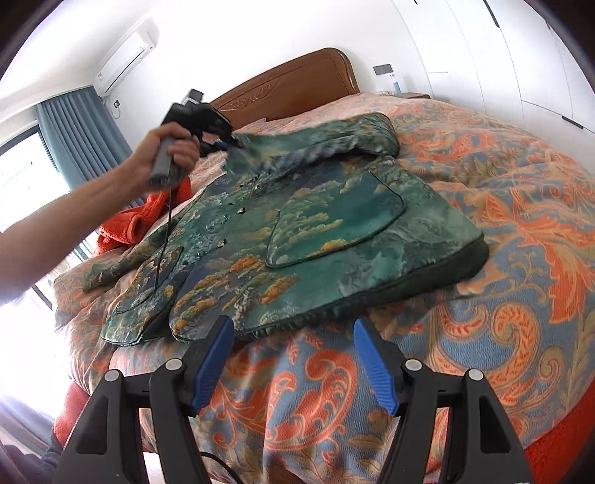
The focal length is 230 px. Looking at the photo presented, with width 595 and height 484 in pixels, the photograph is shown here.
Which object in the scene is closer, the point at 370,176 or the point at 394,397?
the point at 394,397

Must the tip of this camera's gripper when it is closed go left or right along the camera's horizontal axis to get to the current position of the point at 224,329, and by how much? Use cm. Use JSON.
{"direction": "left", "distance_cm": 3.3}

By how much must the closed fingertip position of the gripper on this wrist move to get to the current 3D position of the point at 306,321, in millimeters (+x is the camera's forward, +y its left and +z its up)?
(17, -7, -6)

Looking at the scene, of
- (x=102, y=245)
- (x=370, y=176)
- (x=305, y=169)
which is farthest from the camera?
(x=102, y=245)

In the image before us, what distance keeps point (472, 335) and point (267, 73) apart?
2.18 meters

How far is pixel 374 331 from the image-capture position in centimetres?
9.4

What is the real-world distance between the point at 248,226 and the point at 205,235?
11.0cm

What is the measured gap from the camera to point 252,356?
0.18 metres

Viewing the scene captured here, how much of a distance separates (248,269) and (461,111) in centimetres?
58.9

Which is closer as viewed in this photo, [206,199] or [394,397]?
[394,397]

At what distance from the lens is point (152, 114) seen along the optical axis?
5.887 feet

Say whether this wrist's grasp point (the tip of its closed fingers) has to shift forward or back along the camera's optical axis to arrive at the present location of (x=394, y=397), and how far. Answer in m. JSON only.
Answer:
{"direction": "back", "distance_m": 0.069}

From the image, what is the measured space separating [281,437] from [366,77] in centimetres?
232.6

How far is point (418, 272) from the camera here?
123 millimetres

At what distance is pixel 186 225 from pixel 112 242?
613 mm

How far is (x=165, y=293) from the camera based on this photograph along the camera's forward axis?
0.23 meters

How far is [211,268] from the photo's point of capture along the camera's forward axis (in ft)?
0.80

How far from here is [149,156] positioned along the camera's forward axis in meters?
0.24

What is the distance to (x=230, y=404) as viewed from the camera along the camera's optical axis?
157 mm

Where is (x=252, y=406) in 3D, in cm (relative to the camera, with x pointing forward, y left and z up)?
(15.1, 3.2, -11.8)

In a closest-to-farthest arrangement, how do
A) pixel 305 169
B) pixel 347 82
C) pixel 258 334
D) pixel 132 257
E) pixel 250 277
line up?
pixel 258 334 → pixel 250 277 → pixel 305 169 → pixel 132 257 → pixel 347 82

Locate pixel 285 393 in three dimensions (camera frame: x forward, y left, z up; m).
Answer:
(0.139, 0.006, -0.095)

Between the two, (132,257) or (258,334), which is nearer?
(258,334)

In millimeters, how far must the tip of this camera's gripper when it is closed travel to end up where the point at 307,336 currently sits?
43

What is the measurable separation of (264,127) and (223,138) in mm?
1417

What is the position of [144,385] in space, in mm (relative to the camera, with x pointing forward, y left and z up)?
(61, 54, -47)

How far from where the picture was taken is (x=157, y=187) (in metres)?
0.26
